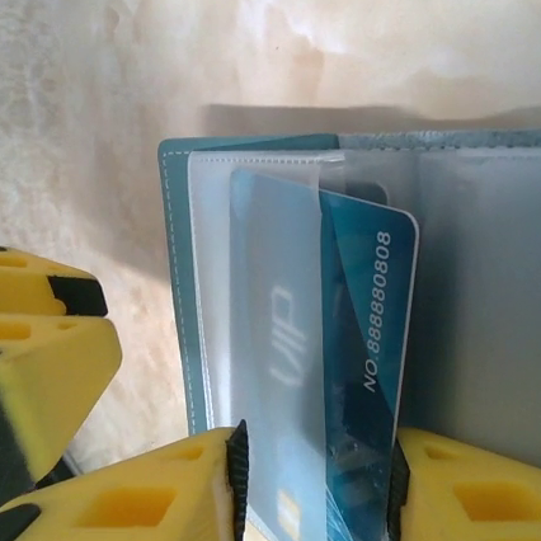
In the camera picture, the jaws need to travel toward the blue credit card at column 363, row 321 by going up.
